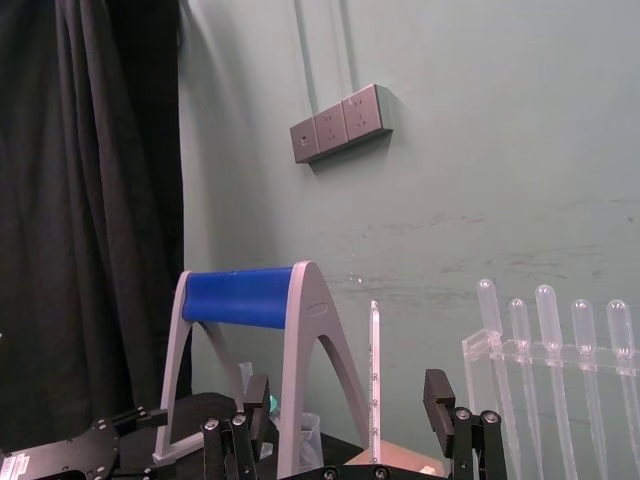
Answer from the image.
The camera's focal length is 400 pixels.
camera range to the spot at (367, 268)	0.854 m
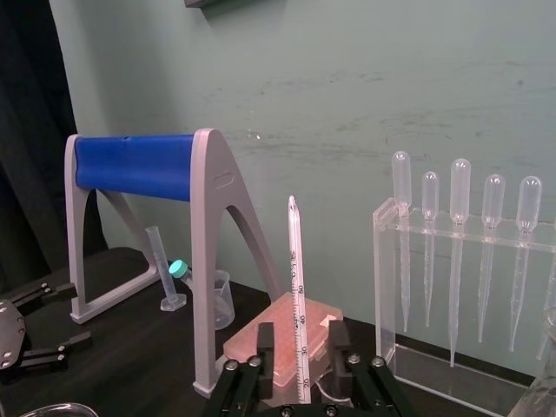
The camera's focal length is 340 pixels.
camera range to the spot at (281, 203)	0.817 m
